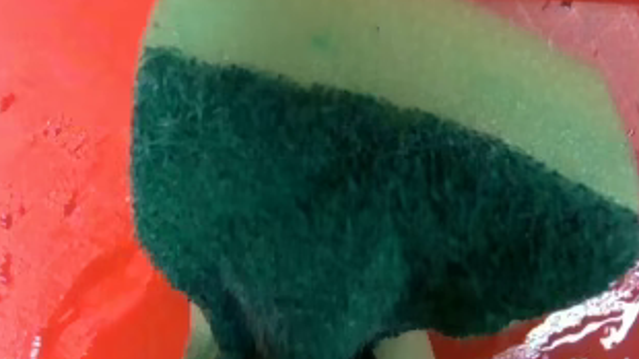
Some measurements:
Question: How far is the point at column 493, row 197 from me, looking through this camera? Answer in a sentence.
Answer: The point at column 493, row 197 appears at a camera distance of 8.0 centimetres.

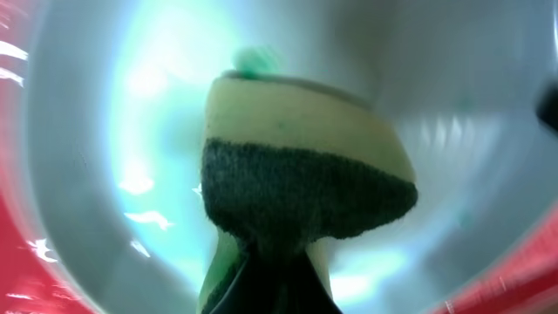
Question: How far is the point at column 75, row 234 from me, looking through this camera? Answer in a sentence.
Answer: The point at column 75, row 234 appears at a camera distance of 8.5 centimetres.

